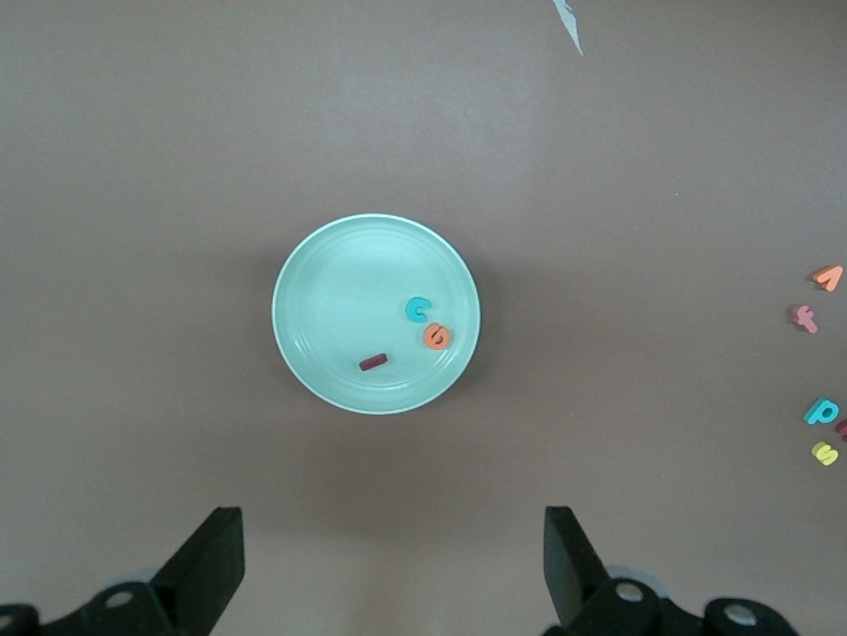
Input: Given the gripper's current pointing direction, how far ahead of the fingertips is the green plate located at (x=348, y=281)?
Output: Still 0.344 metres.
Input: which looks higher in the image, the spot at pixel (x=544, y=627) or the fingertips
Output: The fingertips are higher in the image.
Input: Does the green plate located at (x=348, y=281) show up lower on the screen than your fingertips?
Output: No.
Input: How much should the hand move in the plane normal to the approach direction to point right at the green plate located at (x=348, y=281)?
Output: Move 0.067 metres left and 0.074 metres up.
